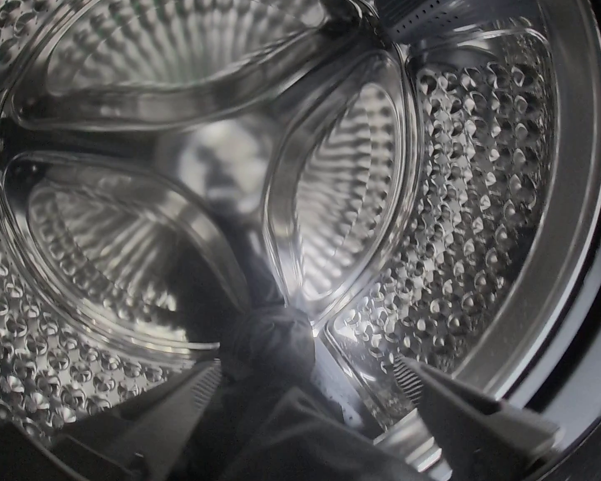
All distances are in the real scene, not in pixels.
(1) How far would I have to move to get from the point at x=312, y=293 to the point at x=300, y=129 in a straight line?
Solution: roughly 20.3 cm
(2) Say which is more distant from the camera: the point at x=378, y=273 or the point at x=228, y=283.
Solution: the point at x=378, y=273
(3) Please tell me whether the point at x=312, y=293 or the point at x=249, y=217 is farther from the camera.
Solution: the point at x=312, y=293
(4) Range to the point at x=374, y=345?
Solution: roughly 25.2 cm
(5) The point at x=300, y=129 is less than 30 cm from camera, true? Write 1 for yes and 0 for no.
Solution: 1
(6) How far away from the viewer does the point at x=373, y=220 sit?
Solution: roughly 30.4 cm
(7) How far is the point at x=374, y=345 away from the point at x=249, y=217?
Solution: roughly 22.0 cm
